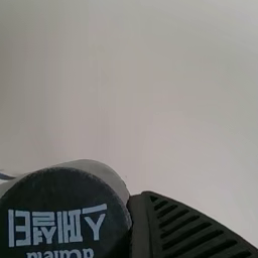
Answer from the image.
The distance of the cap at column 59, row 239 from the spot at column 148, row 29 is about 32.0 centimetres.
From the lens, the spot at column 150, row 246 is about 9.7 centimetres away.
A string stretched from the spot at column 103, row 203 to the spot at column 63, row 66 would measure 27.5 centimetres.
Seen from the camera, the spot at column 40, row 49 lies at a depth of 36.8 centimetres.
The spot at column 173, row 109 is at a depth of 36.3 centimetres.
